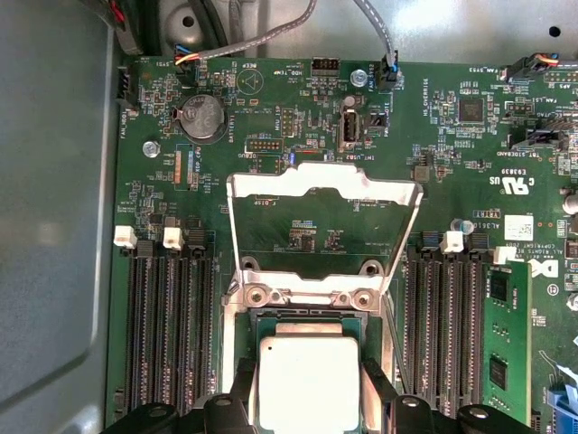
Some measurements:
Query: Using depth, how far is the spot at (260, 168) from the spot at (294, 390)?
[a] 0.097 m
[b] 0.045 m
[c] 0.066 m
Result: a
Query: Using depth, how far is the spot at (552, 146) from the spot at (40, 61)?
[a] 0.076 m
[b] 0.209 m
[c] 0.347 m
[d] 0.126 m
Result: b
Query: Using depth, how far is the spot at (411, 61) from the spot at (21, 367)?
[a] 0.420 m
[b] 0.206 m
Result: b
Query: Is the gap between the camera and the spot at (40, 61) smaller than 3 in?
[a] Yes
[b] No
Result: b
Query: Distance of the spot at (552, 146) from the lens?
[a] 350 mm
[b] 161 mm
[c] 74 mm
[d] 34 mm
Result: b
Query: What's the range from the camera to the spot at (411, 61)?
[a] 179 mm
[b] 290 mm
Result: a
